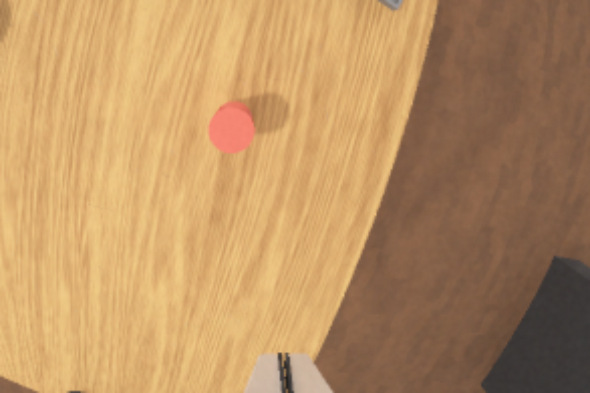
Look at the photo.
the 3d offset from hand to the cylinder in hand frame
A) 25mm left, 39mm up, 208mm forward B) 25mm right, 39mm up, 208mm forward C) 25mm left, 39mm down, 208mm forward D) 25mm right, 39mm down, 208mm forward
A
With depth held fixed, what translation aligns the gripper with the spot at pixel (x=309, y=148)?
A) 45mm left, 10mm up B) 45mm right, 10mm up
B
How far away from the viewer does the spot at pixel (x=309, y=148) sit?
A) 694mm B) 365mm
B
